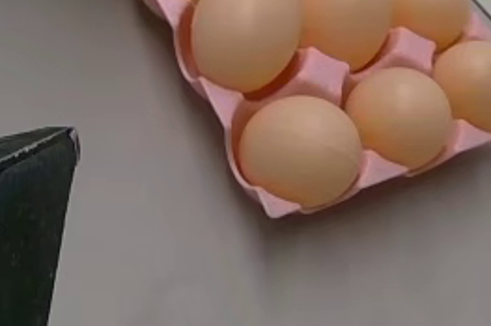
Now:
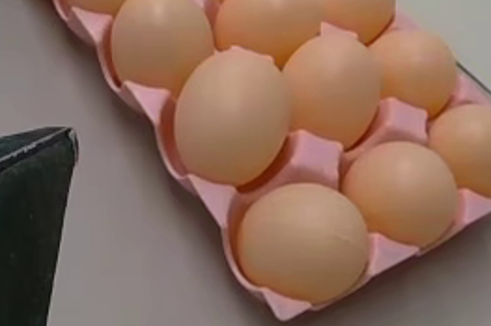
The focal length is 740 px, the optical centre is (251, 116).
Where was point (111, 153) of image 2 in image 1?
[131, 55]
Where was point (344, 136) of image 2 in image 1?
[352, 58]
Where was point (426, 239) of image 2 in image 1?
[417, 161]
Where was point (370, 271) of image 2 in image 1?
[360, 183]
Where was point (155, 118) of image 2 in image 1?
[175, 22]
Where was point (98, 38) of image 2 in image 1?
out of view
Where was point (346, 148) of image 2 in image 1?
[353, 69]
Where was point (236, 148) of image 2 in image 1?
[246, 57]
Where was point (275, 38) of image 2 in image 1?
out of view
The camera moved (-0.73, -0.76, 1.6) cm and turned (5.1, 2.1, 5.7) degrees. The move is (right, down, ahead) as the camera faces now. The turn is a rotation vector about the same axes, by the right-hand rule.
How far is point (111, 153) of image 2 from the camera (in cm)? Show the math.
In image 1: (131, 55)
Lens distortion: small
Corrected for the turn = (131, 55) rotated by (-5.1, -2.1, -5.7) degrees = (101, 134)
Parallax in y = 134 - 153 = -19 px
Pixels from centre = 134 - 116 = 18 px
Depth = (focal length × move down - pixels from centre × move ahead) / parallax = (740 × (-0.76) - 18 × 1.6) / (-19) = (-562.4 - 28.8) / (-19) = -591.2 / (-19) = 31.1 cm
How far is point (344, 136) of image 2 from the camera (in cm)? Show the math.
In image 1: (352, 58)
Lens distortion: small
Corrected for the turn = (352, 58) rotated by (-5.1, -2.1, -5.7) degrees = (321, 116)
Parallax in x = 321 - 344 = -23 px
Pixels from centre = 321 - 251 = 70 px
Depth = (focal length × move right - pixels from centre × move ahead) / parallax = (740 × (-0.73) - 70 × 1.6) / (-23) = (-540.2 - 112) / (-23) = -652.2 / (-23) = 28.4 cm
